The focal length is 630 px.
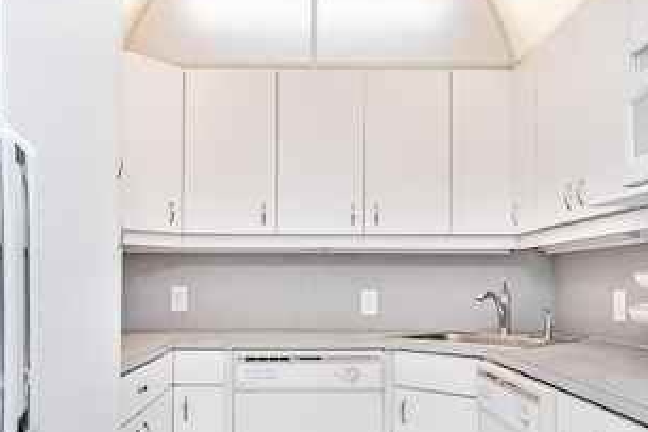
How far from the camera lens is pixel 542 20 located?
2944mm

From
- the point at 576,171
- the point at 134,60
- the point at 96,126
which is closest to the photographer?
the point at 96,126

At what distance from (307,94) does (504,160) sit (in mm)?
960

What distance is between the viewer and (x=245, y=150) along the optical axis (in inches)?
116

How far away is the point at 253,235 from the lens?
292 cm

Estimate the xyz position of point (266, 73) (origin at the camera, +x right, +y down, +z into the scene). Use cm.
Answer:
(-27, -64, 298)

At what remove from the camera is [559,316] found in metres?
3.06

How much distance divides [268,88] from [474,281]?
1.38 meters

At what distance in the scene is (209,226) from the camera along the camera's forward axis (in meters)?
2.90

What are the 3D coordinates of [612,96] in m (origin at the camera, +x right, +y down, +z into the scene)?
(0.89, -0.36, 2.00)

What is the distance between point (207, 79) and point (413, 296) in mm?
1437

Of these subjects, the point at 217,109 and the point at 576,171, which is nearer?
the point at 576,171

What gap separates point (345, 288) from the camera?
3.17 m

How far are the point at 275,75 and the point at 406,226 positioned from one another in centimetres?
92

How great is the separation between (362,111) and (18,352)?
240 cm

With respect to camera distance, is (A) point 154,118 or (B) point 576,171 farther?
(A) point 154,118

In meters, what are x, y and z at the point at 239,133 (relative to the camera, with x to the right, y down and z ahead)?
(-0.39, -0.37, 2.95)

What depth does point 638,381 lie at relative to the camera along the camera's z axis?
4.90ft

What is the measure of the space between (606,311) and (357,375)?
3.49 ft

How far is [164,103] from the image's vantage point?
2.89 metres

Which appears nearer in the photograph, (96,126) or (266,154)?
(96,126)

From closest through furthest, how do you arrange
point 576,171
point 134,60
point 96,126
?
point 96,126, point 576,171, point 134,60

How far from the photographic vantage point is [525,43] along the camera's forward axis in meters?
3.09
